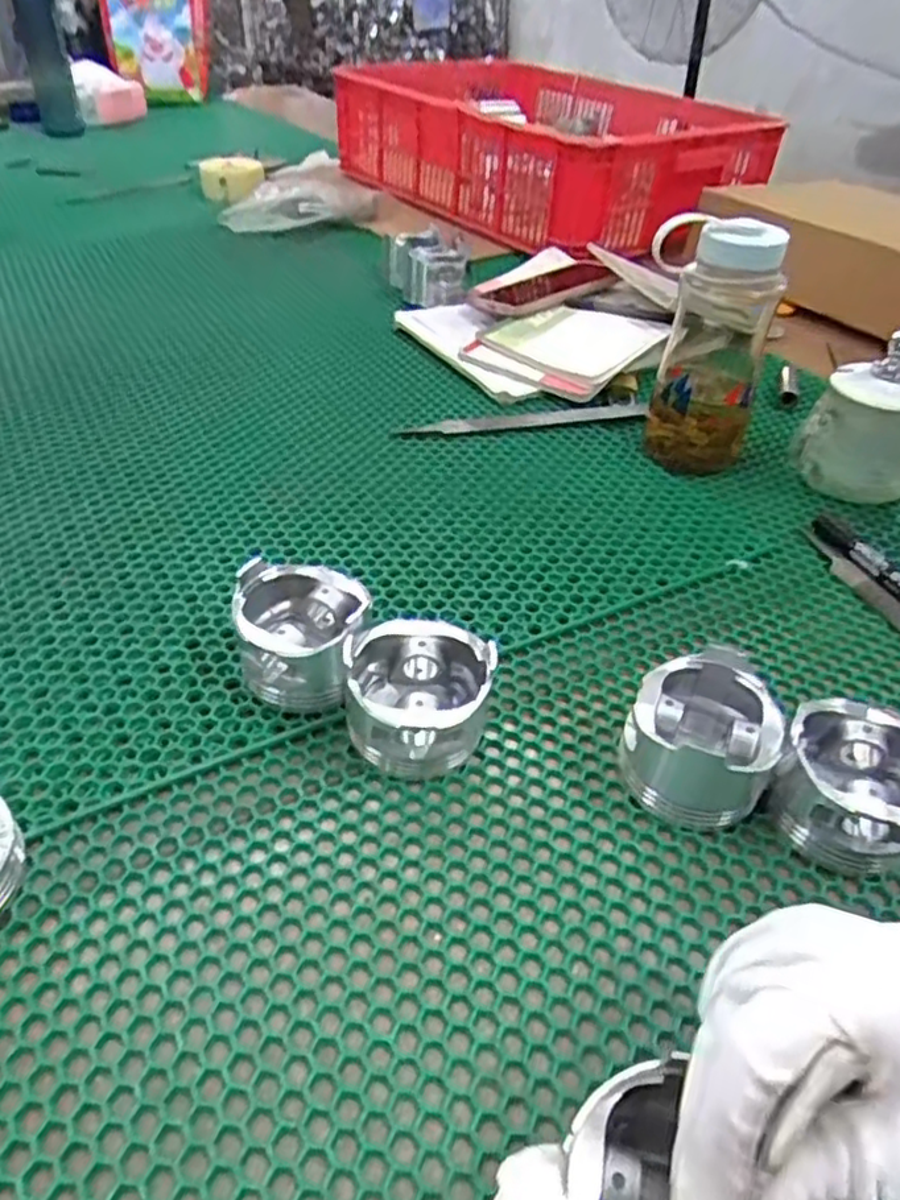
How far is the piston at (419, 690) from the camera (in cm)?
40.1
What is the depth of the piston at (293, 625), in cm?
42.6
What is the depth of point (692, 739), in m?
0.36
